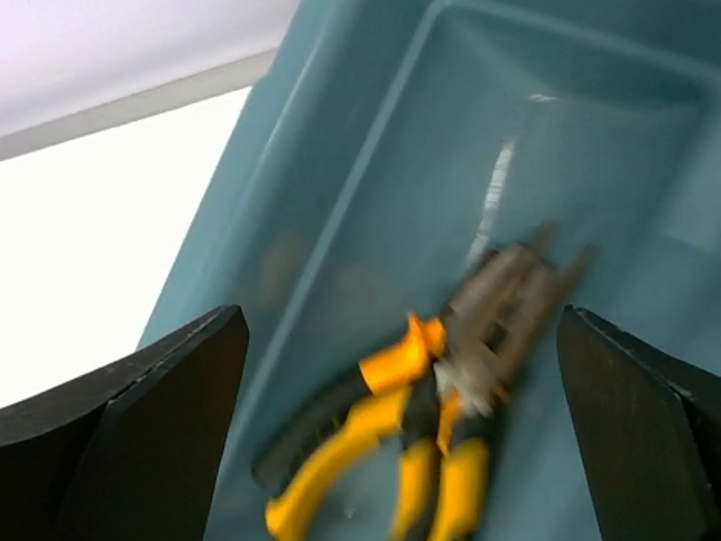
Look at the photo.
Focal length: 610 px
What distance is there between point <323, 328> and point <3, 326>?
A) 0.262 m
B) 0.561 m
A
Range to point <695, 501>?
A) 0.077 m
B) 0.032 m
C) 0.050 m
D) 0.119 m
A
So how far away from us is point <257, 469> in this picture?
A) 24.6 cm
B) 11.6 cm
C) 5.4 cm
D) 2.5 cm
A
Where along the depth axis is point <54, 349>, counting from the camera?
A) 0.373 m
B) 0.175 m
A
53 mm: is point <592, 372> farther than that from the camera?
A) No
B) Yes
B
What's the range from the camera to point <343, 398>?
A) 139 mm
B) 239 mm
B
